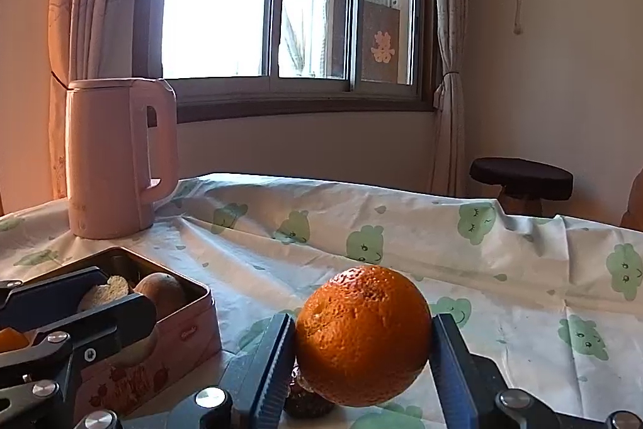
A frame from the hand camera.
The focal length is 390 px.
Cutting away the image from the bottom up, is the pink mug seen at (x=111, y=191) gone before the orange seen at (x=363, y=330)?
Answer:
No
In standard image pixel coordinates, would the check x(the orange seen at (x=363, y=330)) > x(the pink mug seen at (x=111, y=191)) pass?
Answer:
Yes
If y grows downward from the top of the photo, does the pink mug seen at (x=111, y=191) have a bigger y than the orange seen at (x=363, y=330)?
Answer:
No
